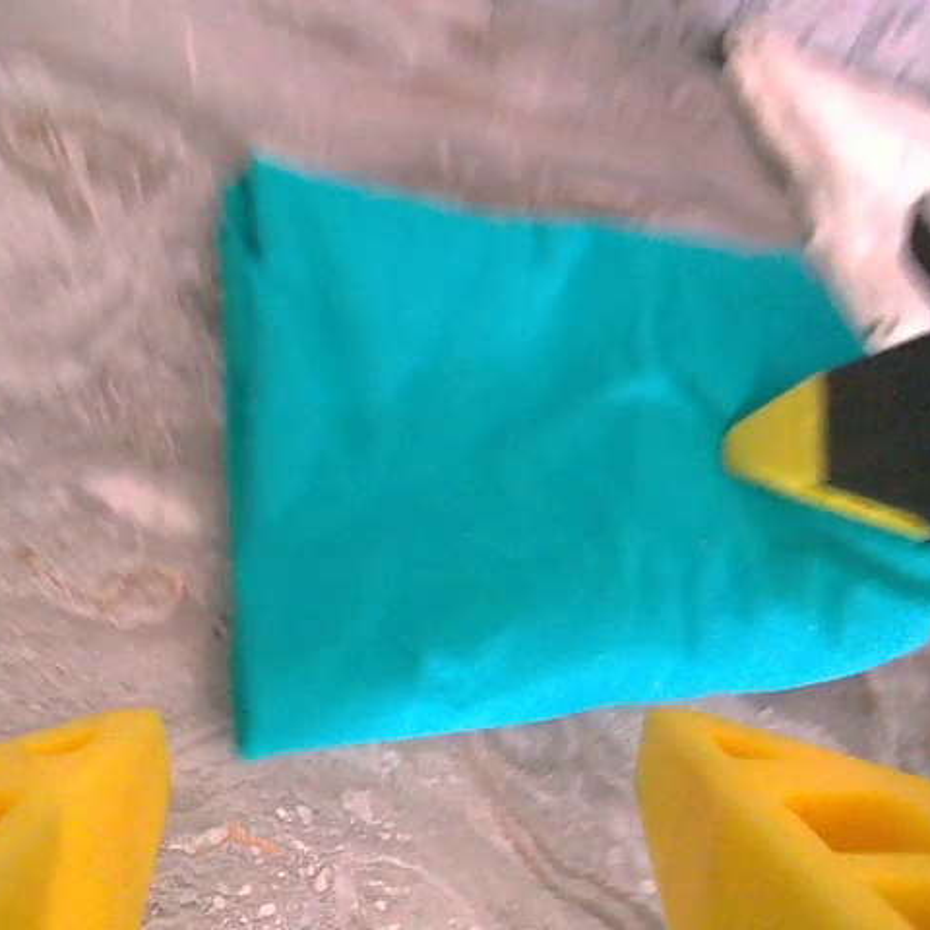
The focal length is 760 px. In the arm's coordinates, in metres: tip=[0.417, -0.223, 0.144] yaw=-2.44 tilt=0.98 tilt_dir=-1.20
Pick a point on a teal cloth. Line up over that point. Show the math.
Teal cloth: pixel (491, 527)
Where the gripper would land: (195, 795)
Offset right in the picture: about 0.071 m
Offset up in the picture: about 0.073 m
Picture right, in the arm's axes = (cos(yaw), sin(yaw)) = (cos(-2.44), sin(-2.44)) = (-0.764, -0.645)
Picture up, in the arm's axes = (-sin(yaw), cos(yaw)) = (0.645, -0.764)
Move = offset right * picture right + offset up * picture up = 0.071 * (-0.764, -0.645) + 0.073 * (0.645, -0.764) = (-0.007, -0.102) m
Target = tip + move = (0.417, -0.223) + (-0.007, -0.102) = (0.410, -0.325) m
Length of the move = sqrt((-0.007)^2 + (-0.102)^2) = 0.102 m
Lined up before the move (within 0.02 m)? 0.102 >= 0.02, so no
